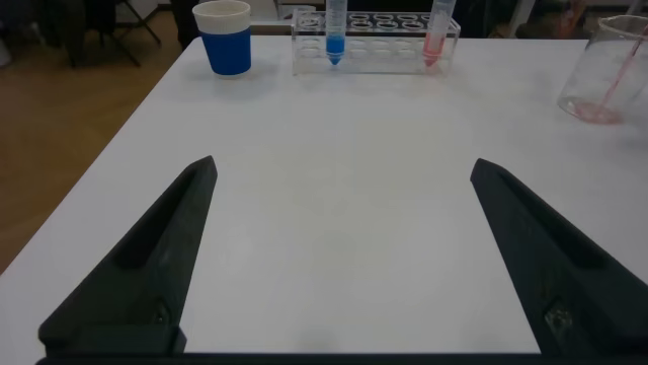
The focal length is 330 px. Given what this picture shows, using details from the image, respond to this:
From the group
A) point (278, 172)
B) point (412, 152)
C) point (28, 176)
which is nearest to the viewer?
point (278, 172)

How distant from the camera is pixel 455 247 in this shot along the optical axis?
0.883 feet

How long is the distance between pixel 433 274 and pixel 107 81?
2333mm

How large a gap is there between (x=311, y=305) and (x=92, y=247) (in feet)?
0.612

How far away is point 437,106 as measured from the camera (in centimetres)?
43.4

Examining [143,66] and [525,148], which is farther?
[143,66]

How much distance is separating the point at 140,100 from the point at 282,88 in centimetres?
169.4

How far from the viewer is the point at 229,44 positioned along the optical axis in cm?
44.5

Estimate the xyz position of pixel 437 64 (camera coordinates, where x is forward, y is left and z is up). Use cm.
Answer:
(49.9, -18.4, 17.9)

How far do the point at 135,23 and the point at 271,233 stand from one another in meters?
3.191

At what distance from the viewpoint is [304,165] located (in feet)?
1.126

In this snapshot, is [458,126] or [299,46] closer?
[458,126]

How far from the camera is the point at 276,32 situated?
6.533 ft

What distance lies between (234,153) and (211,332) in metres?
0.193

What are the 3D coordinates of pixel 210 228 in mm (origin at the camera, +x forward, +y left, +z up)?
(282, 93, -41)

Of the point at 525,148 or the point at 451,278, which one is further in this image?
the point at 525,148

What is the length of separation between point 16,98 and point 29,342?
229.7cm

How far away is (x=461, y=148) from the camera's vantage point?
0.368 metres

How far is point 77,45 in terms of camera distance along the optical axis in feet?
6.592

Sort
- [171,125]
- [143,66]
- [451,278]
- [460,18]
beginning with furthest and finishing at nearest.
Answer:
[143,66] → [460,18] → [171,125] → [451,278]

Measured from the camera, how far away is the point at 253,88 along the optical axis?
0.464 metres

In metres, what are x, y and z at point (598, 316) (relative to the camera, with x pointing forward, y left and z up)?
(0.068, -0.059, -0.029)

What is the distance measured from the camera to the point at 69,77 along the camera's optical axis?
6.689ft
